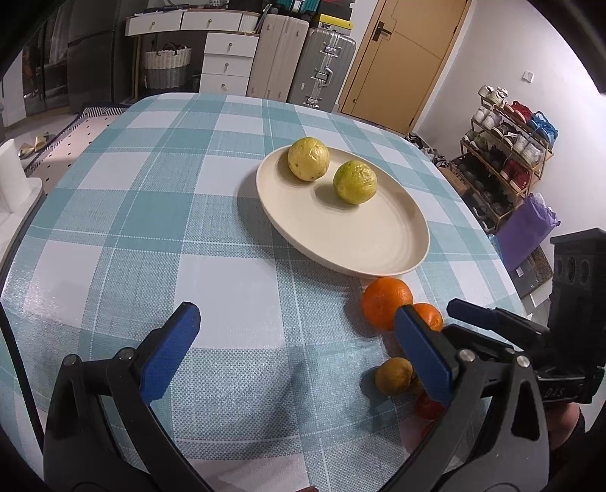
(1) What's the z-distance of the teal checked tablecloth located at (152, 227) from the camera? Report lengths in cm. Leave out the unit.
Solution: 17.3
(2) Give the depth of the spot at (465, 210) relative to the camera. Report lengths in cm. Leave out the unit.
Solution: 38.3
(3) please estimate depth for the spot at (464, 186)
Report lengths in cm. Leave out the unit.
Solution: 132.6
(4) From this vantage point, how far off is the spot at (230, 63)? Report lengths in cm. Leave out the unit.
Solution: 116.2
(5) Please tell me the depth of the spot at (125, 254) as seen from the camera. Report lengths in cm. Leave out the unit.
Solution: 14.9
